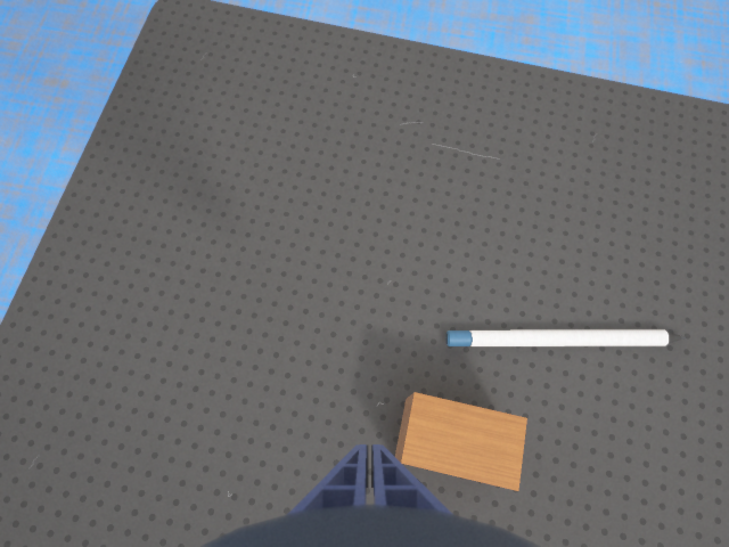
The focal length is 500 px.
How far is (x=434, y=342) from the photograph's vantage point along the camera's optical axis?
29.6 centimetres

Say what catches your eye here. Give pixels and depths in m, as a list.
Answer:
- block (461, 440): 0.235 m
- pen (560, 337): 0.288 m

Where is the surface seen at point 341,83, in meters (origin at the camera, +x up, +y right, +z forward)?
(0.134, -0.017, 0.353)

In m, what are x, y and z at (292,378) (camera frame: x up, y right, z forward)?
(-0.061, -0.042, 0.288)

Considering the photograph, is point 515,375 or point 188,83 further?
point 188,83

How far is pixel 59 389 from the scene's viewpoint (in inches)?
11.23

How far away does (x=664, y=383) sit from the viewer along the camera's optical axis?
29.0cm

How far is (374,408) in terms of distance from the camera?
28.4 cm

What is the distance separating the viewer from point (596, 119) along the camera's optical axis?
1.134 feet

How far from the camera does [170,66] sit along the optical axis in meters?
0.36

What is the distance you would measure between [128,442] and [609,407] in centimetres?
27.3

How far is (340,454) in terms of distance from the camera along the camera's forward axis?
276 millimetres

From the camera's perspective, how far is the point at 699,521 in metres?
0.27

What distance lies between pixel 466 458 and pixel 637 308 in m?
0.15

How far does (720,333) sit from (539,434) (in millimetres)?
129

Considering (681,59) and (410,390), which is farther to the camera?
(681,59)

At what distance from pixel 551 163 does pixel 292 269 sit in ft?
0.61

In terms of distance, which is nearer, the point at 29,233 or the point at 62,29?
the point at 29,233
